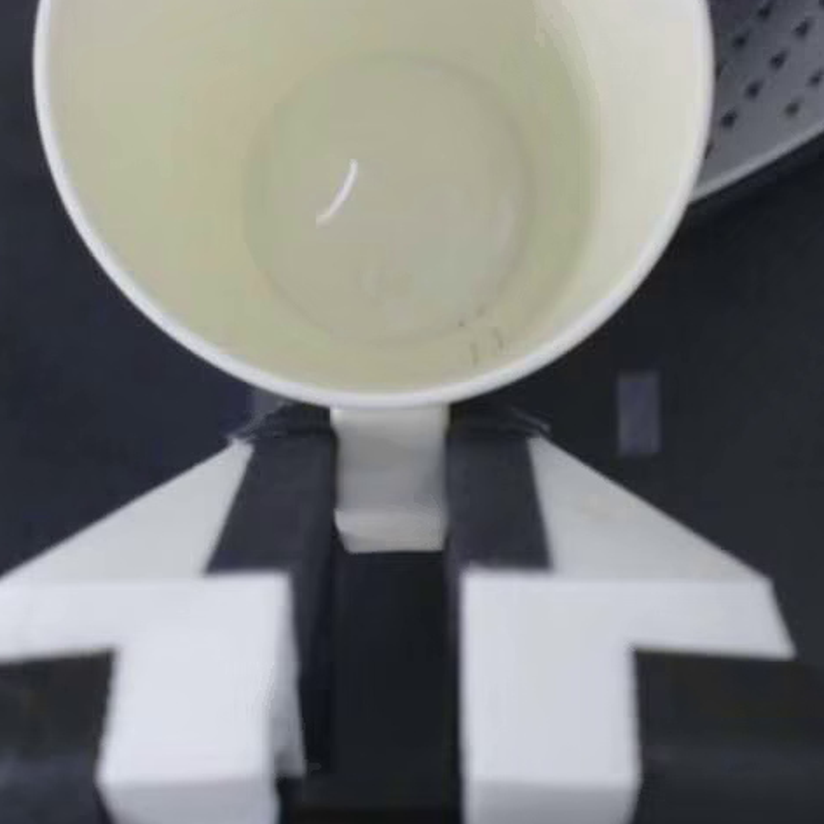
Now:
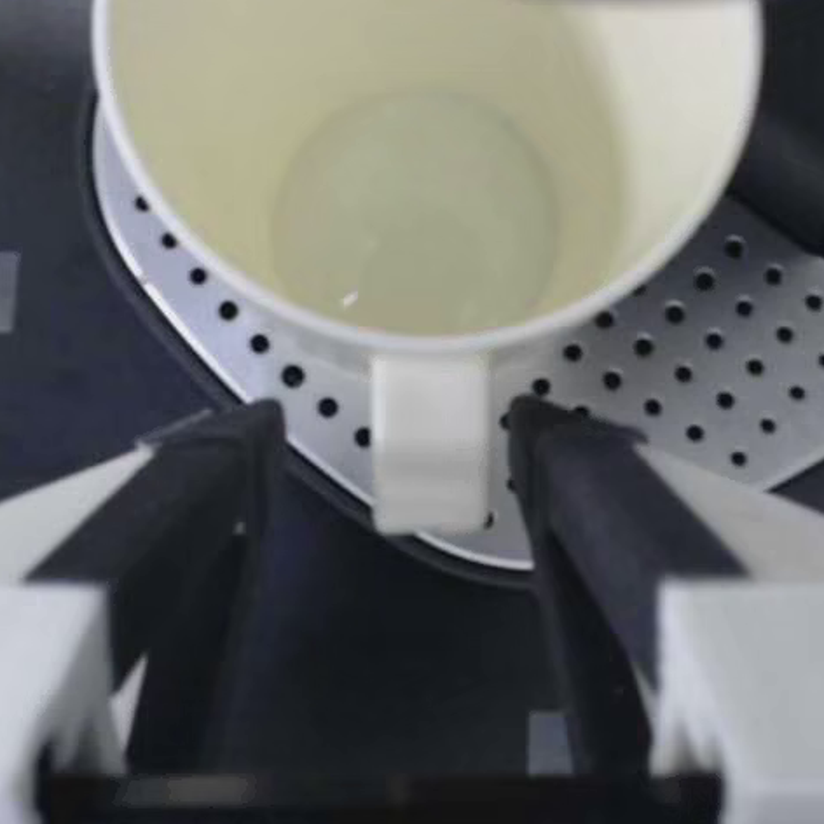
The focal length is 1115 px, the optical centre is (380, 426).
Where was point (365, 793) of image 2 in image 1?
on the gripper
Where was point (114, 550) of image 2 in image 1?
on the gripper
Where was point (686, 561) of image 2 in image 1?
on the gripper
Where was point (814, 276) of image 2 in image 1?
out of view
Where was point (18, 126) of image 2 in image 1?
out of view
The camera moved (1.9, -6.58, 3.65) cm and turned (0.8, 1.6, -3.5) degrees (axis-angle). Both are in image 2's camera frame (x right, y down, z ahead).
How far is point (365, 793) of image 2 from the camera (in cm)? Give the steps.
In image 1: it moves with the camera, so can't triangulate
Depth by eye ≈ 6.2 cm
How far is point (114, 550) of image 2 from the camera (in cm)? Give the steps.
In image 1: it moves with the camera, so can't triangulate
Depth by eye ≈ 7.6 cm
